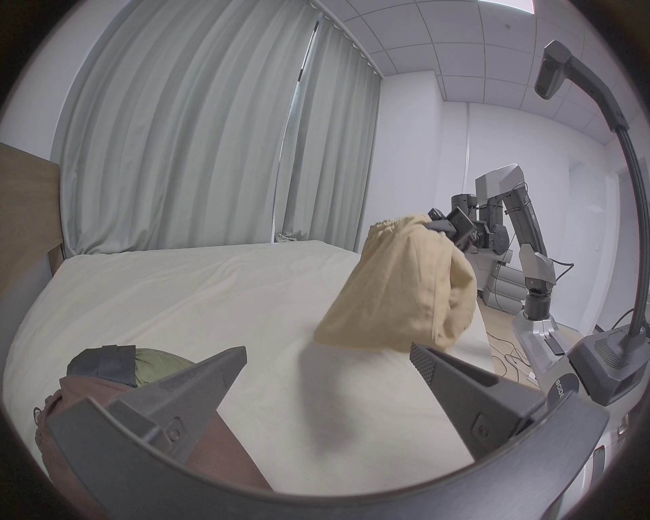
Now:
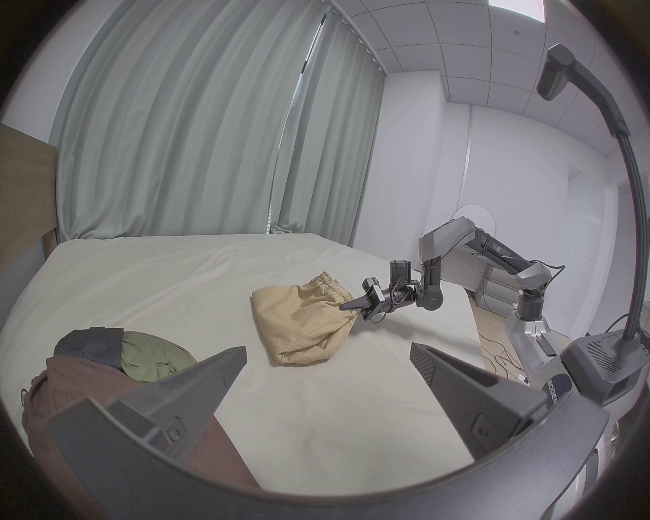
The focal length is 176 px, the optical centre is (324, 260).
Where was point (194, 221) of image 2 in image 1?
[199, 233]
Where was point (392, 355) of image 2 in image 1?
[399, 361]
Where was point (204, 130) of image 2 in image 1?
[205, 143]
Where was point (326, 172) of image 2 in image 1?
[328, 178]
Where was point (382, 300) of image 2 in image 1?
moved
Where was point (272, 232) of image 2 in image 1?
[277, 240]
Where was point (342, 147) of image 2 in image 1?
[342, 153]
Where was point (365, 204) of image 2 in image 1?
[367, 208]
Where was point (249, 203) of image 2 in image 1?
[253, 213]
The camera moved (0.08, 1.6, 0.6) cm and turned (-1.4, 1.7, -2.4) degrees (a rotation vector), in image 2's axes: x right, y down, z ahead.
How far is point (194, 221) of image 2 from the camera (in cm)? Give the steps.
Match in image 1: (199, 233)
Lens distortion: too large to triangulate
Depth by eye: about 94.6 cm
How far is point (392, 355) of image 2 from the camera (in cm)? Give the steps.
Match in image 1: (399, 361)
Lens distortion: too large to triangulate
Depth by eye: about 35.8 cm
